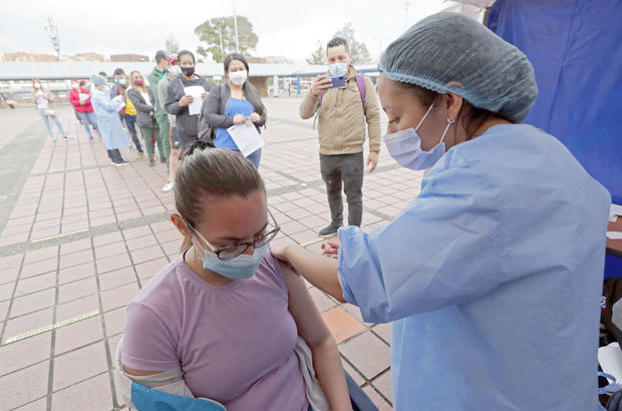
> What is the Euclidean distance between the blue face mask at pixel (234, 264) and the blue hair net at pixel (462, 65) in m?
roughly 0.578m
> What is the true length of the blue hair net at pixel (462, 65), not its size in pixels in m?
roughly 0.268m
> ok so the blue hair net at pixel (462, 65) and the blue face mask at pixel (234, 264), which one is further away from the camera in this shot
the blue face mask
